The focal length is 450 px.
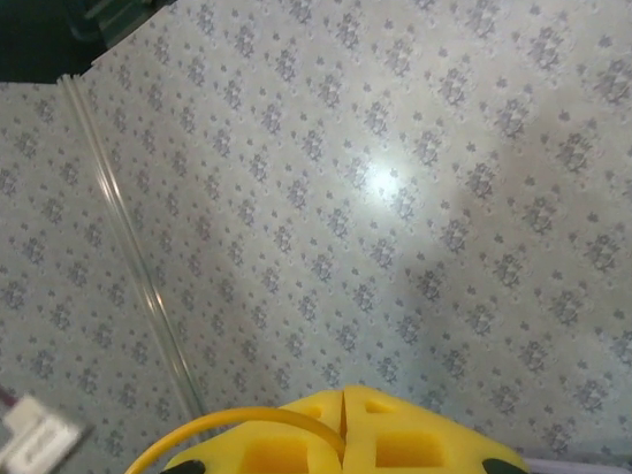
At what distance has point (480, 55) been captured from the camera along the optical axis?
56.0cm

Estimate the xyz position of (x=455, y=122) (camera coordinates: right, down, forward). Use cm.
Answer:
(18.7, -15.4, 59.5)

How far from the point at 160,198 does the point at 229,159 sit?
0.204 meters

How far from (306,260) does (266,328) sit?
177 millimetres

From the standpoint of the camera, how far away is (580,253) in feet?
1.815

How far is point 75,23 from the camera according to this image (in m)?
3.108

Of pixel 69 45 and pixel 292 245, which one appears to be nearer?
pixel 292 245

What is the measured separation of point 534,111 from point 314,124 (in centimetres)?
31.7

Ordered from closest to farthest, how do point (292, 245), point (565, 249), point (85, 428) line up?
point (85, 428) < point (565, 249) < point (292, 245)

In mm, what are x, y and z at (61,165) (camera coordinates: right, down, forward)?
(-500, -142, 905)

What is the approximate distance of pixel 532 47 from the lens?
528mm

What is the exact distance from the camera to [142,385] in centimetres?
93.0

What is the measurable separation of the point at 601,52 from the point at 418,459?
578 millimetres

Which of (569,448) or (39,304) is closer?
(569,448)

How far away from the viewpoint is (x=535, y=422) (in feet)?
2.086

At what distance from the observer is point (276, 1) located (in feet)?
2.253

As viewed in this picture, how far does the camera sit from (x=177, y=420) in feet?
3.199

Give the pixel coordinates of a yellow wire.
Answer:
[200,421]
